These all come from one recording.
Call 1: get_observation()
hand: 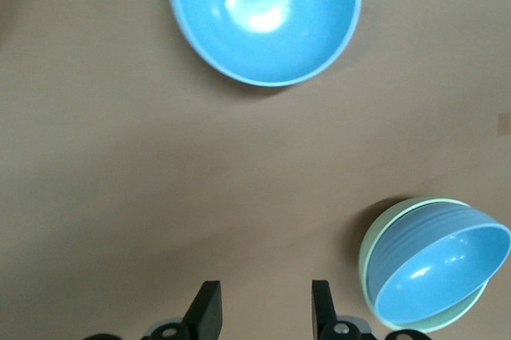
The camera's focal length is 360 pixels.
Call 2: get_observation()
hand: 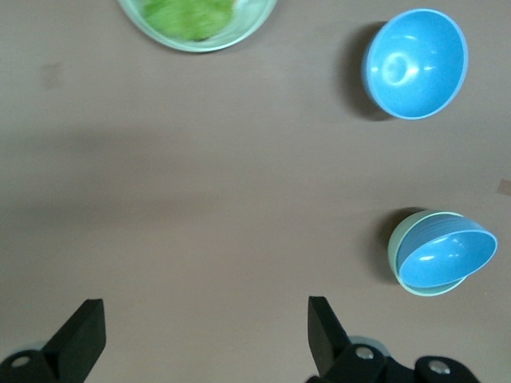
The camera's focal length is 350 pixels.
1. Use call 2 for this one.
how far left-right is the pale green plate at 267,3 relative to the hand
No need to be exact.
About 6cm right, I think.
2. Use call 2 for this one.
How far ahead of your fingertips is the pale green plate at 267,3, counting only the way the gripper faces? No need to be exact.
29cm forward.
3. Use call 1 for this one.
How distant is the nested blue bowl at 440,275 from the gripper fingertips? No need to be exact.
It's 25cm.
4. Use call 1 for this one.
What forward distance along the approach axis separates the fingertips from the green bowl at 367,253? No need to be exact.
Something like 15cm.
